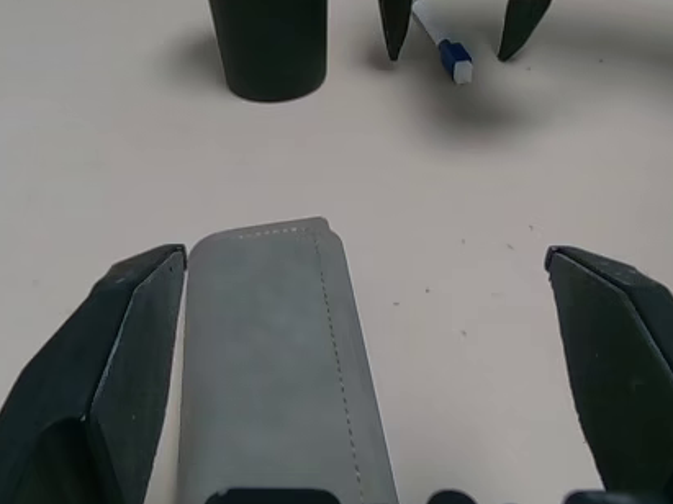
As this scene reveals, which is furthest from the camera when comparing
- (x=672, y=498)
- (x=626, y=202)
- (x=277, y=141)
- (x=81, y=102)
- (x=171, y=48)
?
(x=171, y=48)

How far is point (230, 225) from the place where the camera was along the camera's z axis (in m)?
0.286

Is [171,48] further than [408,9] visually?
Yes

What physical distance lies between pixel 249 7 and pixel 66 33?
20.0 cm

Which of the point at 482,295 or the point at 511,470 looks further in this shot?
the point at 482,295

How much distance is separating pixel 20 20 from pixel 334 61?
0.254 metres

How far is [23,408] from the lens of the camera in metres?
0.077

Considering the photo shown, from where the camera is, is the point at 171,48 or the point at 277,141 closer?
the point at 277,141

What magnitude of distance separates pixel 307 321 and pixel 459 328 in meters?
0.061

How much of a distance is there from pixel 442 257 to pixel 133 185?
15.4 cm

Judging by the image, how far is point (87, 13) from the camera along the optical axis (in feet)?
1.558

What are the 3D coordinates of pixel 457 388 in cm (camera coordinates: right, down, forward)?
(4.0, 4.5, 21.8)

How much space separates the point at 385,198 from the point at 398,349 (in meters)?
0.087

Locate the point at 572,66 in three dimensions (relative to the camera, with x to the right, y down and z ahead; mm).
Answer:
(140, -111, 382)

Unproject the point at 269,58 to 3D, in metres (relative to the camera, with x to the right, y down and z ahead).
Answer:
(-0.036, -0.105, 0.343)

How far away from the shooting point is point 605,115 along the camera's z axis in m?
0.340

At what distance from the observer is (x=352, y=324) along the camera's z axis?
0.694 ft

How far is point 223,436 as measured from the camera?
0.584 ft

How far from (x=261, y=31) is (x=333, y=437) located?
22.9 cm

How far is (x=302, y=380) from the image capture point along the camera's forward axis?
191mm

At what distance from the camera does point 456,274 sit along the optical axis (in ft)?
0.845

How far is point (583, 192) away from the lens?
0.960ft

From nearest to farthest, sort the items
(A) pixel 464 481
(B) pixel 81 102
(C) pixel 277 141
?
(A) pixel 464 481 → (C) pixel 277 141 → (B) pixel 81 102
